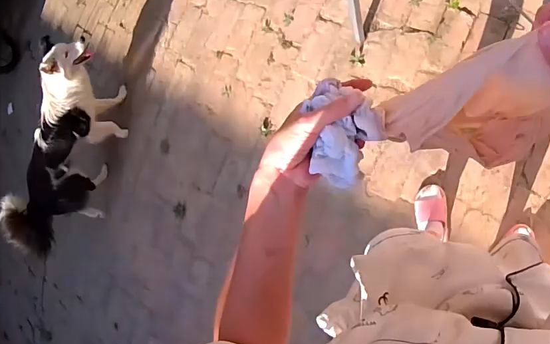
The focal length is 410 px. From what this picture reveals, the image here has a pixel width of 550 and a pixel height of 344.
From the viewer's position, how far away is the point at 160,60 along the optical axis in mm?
1869

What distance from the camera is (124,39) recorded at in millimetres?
2001

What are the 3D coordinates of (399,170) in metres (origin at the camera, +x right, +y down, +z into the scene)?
(0.417, -0.003, 1.327)

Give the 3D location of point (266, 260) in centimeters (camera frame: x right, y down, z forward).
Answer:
(-1.0, 8.2, 38.0)

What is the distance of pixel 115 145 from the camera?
1.935m

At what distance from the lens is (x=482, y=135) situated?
1.255 feet

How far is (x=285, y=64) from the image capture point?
60.56 inches

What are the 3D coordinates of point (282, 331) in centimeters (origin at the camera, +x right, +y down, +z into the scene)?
(-0.1, 15.9, 39.0)

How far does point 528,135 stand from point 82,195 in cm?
207.4

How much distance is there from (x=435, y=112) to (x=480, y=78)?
0.214 feet

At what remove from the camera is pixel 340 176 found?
37.3cm

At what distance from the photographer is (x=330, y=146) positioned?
36.9cm

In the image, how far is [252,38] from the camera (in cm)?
162.3

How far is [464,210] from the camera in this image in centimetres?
122.3

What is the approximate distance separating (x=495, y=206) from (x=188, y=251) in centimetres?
120.3
